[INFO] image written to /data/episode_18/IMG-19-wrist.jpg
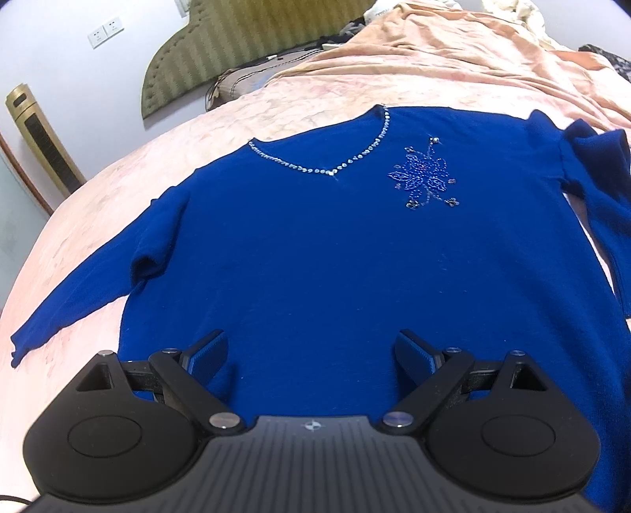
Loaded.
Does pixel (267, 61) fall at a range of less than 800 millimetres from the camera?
No.
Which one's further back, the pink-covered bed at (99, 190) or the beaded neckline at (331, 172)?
pink-covered bed
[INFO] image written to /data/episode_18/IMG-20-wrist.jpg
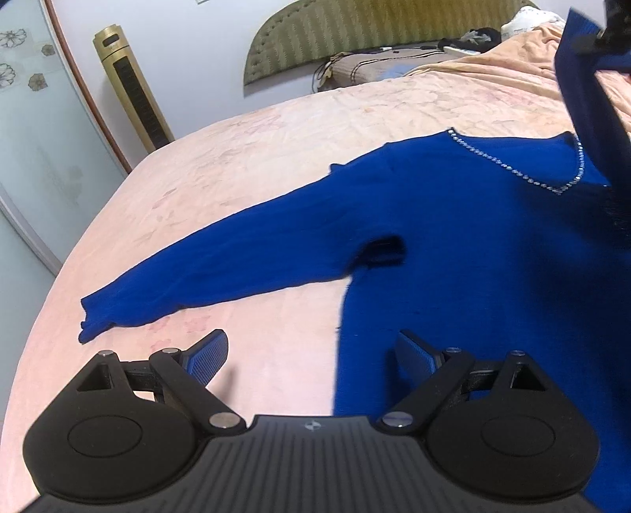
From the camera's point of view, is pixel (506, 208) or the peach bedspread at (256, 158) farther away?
peach bedspread at (256, 158)
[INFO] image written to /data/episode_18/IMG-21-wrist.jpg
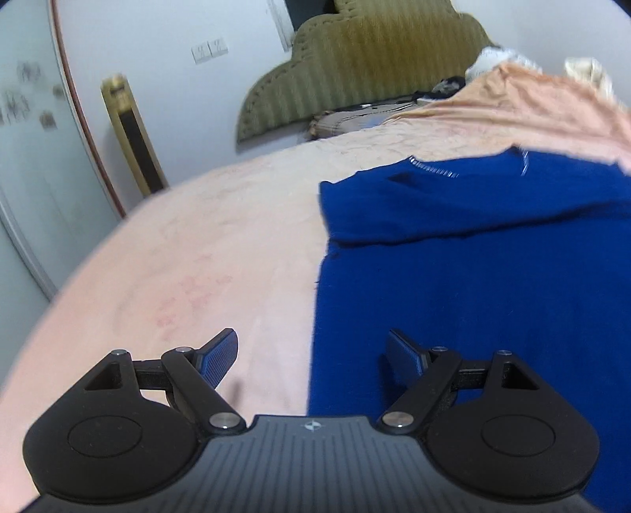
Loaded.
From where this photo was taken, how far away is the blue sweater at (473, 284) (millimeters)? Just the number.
189
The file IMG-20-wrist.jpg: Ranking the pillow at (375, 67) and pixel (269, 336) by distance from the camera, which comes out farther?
pillow at (375, 67)
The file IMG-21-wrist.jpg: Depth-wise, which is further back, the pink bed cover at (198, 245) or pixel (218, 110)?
pixel (218, 110)
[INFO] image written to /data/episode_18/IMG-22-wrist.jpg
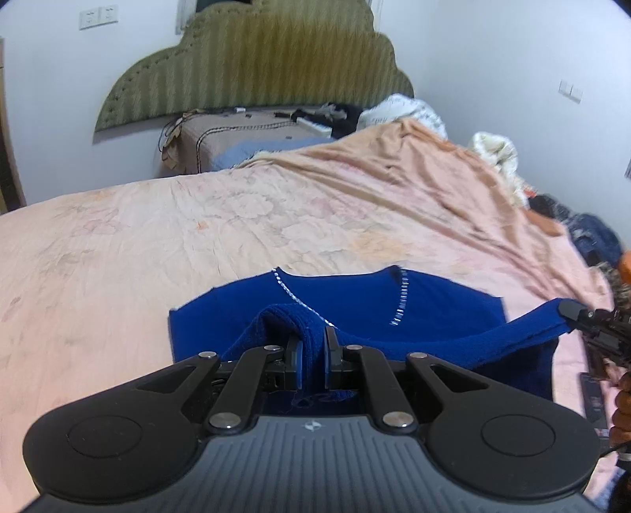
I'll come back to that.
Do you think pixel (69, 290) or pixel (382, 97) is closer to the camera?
pixel (69, 290)
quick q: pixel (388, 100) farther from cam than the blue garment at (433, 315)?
Yes.
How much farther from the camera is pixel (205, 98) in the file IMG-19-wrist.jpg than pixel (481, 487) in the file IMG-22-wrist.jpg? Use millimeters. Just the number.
1176
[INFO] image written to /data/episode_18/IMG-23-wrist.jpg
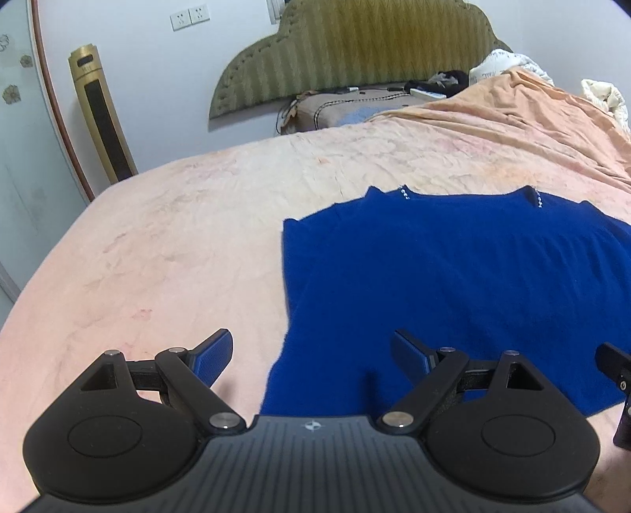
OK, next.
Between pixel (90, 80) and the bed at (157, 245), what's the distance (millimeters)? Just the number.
989
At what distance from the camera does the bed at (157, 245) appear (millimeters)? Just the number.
347
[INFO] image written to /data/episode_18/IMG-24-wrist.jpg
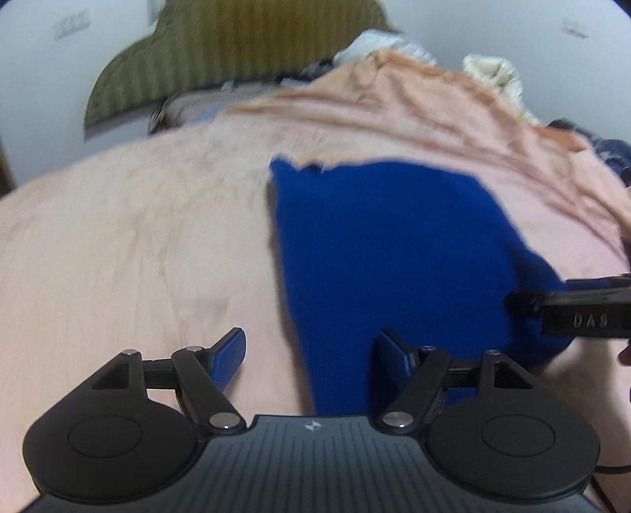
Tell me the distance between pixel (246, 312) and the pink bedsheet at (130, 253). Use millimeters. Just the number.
145
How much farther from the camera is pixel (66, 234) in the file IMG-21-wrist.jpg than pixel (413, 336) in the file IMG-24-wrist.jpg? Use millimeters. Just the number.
673
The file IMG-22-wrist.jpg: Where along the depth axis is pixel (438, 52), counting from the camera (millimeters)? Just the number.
1679
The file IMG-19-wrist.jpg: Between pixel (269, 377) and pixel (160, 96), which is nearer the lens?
pixel (269, 377)
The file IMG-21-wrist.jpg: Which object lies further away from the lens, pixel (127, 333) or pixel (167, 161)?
pixel (167, 161)
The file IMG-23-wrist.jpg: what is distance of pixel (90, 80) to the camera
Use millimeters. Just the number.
708
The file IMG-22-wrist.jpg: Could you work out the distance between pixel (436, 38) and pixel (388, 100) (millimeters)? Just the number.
1650
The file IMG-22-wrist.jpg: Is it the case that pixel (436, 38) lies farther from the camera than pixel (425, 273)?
Yes.
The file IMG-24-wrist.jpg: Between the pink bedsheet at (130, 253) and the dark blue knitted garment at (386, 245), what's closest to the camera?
dark blue knitted garment
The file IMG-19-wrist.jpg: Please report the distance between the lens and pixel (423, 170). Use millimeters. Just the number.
258
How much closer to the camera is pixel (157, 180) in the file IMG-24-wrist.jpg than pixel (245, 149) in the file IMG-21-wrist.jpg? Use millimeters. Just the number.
1037
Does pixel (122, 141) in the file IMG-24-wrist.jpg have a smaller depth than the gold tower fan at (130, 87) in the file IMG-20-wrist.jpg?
No.
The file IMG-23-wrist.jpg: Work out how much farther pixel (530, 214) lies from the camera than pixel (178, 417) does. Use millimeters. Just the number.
220
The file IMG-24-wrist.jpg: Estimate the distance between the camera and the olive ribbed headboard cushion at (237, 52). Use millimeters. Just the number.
1101
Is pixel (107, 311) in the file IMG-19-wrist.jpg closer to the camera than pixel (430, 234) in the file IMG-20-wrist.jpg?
No.
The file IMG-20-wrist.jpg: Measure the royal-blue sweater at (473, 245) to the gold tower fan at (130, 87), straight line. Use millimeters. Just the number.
1238
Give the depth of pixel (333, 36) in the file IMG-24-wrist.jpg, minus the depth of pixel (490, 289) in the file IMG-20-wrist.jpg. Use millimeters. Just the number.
1125
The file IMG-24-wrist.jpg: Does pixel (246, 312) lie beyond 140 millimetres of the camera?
Yes.
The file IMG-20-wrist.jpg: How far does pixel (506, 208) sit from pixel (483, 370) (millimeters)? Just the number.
187
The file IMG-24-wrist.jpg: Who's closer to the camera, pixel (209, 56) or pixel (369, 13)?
pixel (209, 56)
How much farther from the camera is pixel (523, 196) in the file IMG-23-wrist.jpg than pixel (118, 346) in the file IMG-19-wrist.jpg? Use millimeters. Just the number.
94
